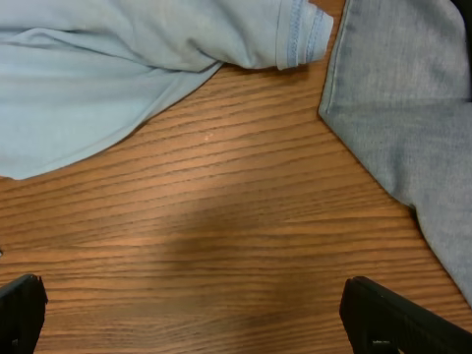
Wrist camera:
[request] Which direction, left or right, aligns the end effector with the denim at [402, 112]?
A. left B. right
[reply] B.
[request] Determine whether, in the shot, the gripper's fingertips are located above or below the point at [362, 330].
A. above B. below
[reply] A.
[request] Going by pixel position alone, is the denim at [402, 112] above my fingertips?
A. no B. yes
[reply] B.
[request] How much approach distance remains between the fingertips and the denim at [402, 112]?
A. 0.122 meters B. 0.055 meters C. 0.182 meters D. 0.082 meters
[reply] C.
